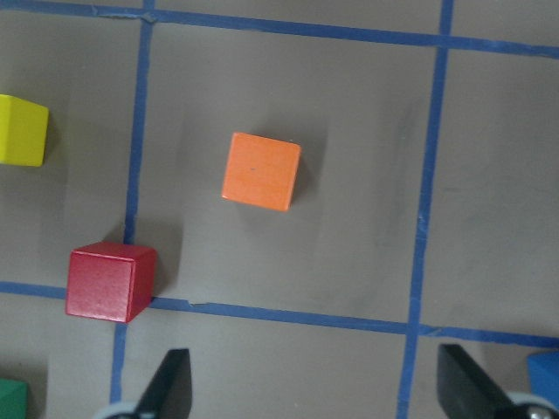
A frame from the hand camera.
Question: Find the gripper displacement, left-right and up-down in the camera view, that aligns it with the blue block seen at x=542, y=364. I need it in centimetres. Roughly is fine.
Answer: Right by 20 cm, then down by 9 cm.

Question: Gripper tips nearest to the yellow cube or the red block seen at x=111, y=275?
Answer: The red block.

Question: tcp to the blue block seen at x=542, y=364 along the approach axis, how far
I need it in centimetres. Roughly is fine.
Answer: 16 cm.

